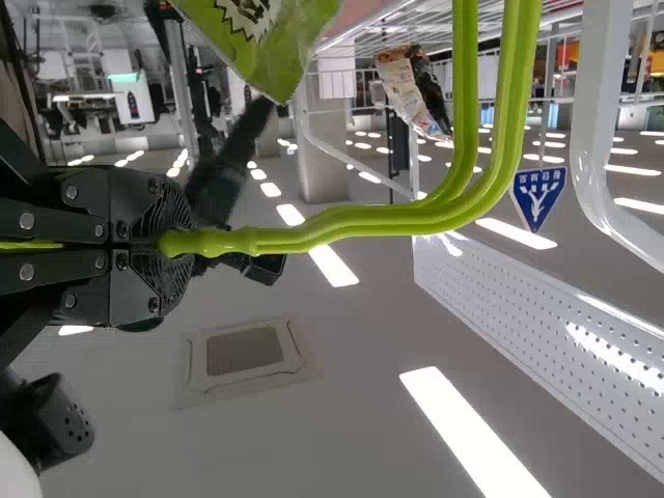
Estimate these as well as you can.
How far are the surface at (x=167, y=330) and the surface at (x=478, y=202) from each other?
124.0 in
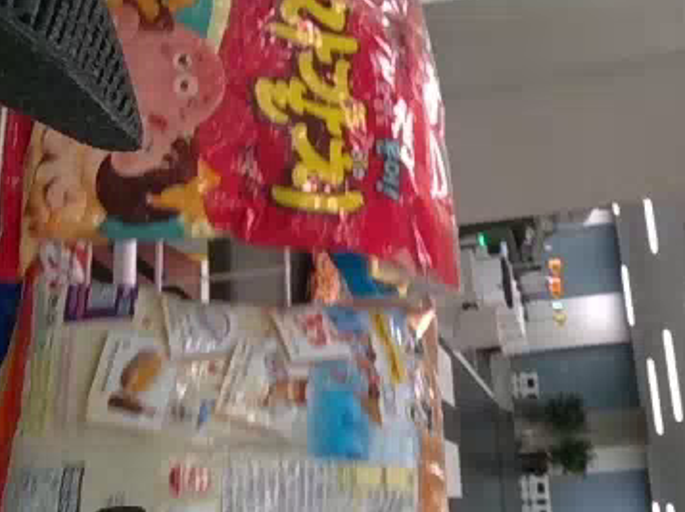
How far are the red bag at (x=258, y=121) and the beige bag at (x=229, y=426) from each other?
5.6 in
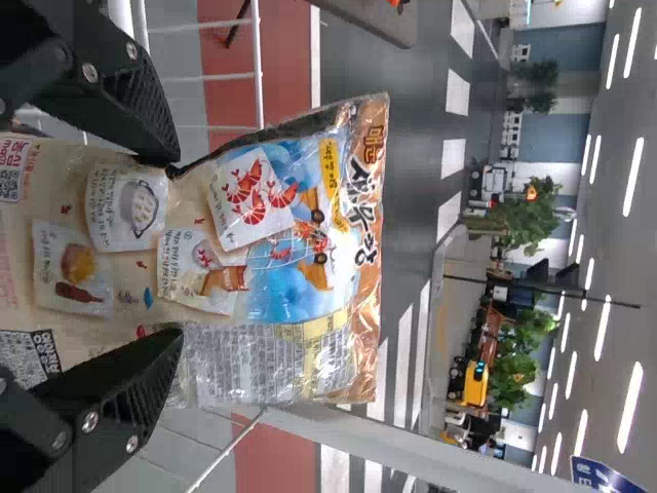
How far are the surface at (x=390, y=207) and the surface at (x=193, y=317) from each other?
143.1 in
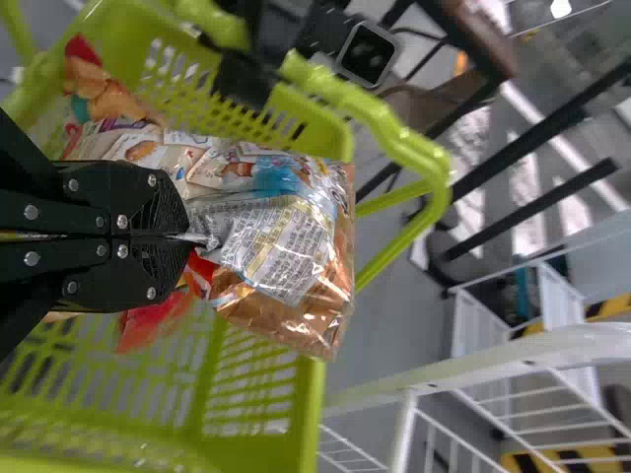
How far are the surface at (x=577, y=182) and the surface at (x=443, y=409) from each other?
44.2 in
